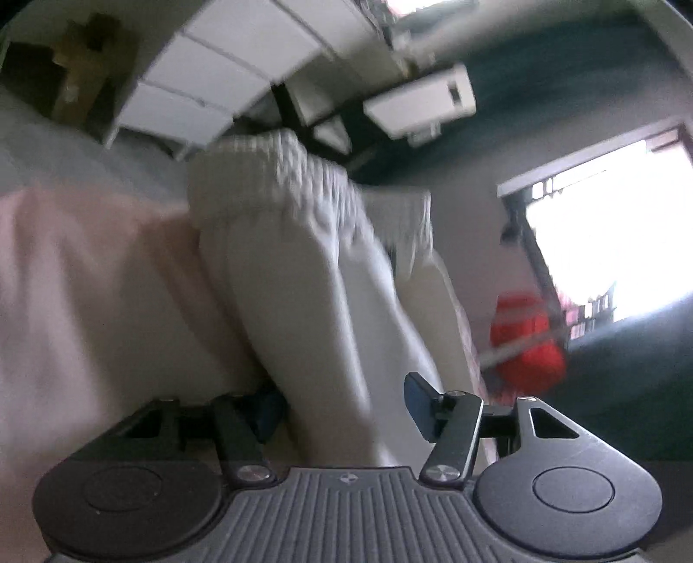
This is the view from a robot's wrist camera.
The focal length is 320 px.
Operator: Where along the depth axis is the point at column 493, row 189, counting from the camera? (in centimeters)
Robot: 148.4 cm.
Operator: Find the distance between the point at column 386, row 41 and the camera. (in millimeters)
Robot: 806 mm.
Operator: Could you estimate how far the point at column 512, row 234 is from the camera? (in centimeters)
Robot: 146.0 cm.
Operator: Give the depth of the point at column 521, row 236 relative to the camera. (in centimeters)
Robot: 143.8 cm.
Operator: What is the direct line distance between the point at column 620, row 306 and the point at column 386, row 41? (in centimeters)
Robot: 153.5 cm.
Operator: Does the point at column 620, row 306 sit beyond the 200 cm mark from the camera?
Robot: No.
